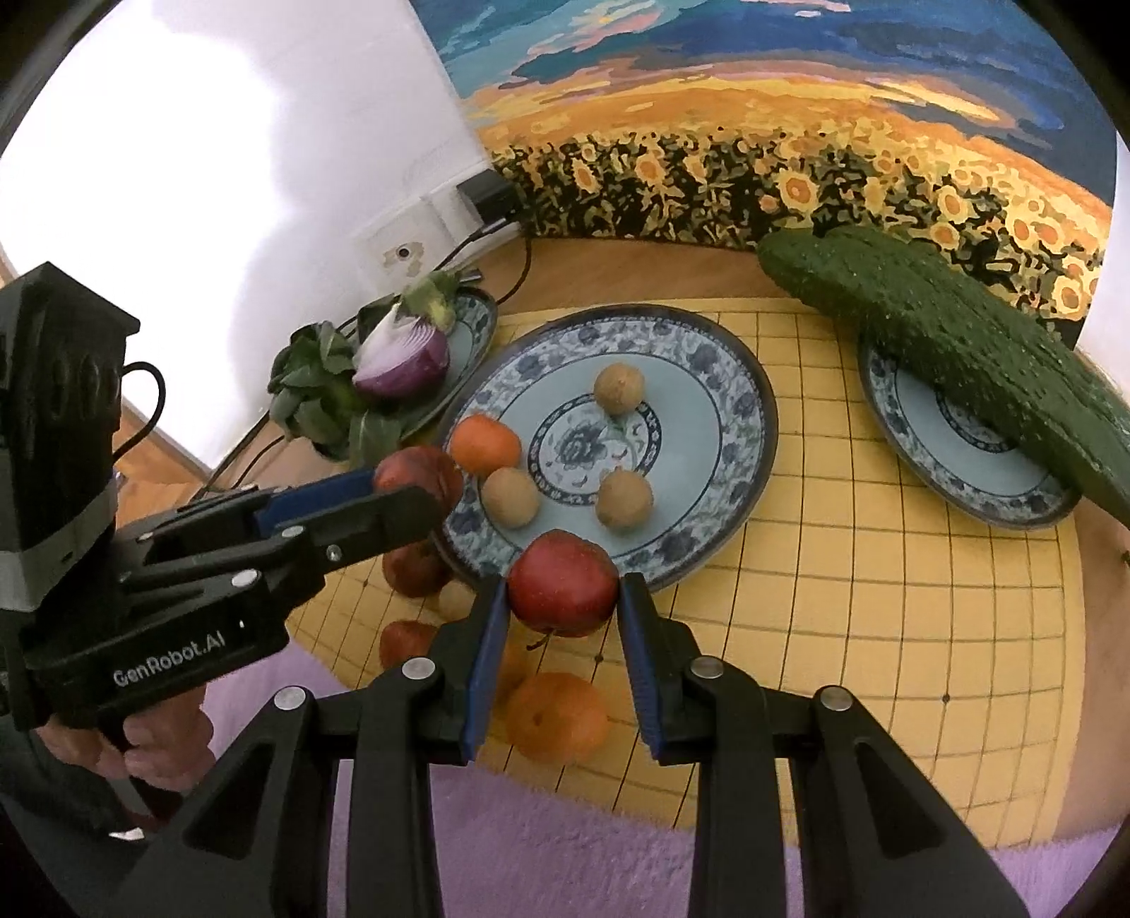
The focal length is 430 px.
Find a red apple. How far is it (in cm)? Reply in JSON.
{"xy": [563, 585], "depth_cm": 10.8}
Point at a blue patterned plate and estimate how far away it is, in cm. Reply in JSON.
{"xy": [700, 435], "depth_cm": 19.3}
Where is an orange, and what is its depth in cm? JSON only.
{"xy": [555, 715], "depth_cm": 12.5}
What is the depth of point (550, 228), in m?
0.375
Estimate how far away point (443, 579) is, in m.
0.190
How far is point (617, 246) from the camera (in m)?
0.334
